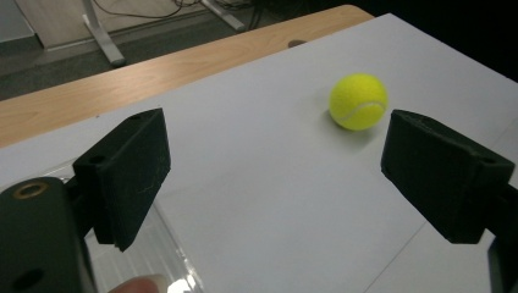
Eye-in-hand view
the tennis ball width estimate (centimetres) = 6.3
